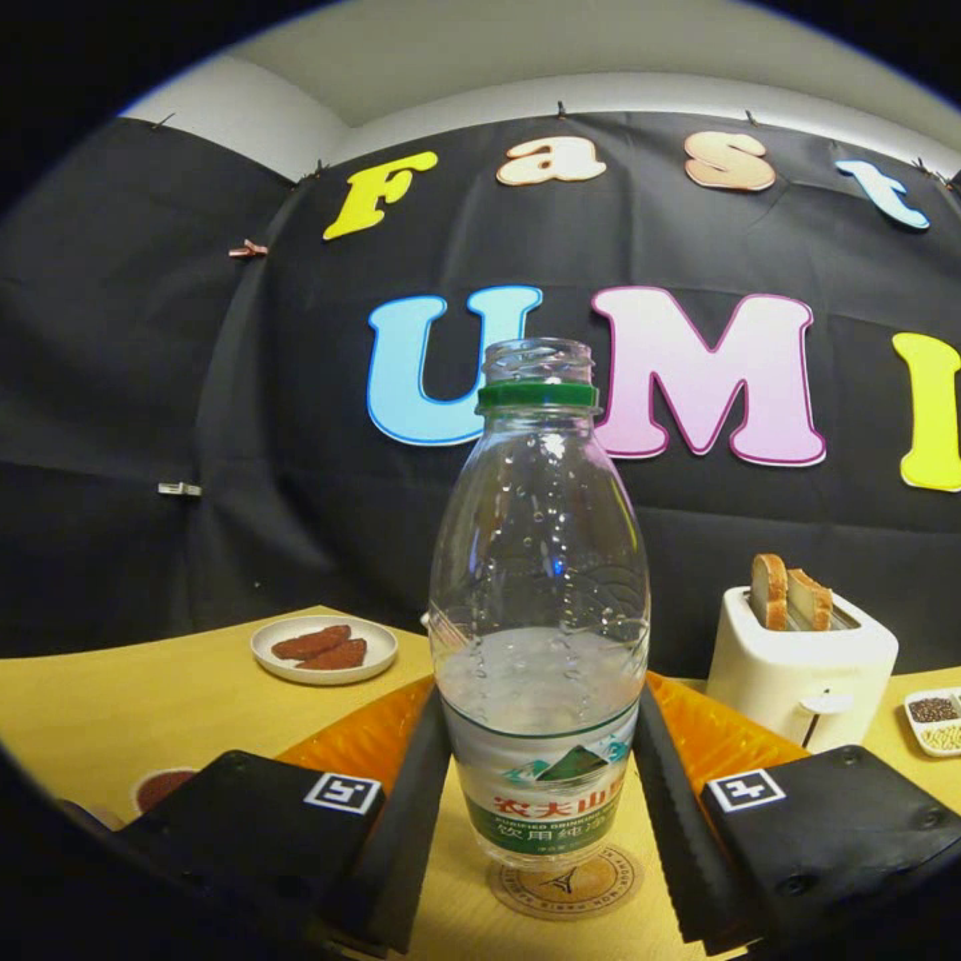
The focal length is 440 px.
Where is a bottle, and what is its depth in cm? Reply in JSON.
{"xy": [537, 598], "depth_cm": 9.6}
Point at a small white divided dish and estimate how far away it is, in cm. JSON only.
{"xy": [287, 629], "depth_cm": 51.6}
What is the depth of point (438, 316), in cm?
68.9
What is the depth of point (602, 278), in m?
0.616
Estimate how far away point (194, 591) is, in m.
0.783
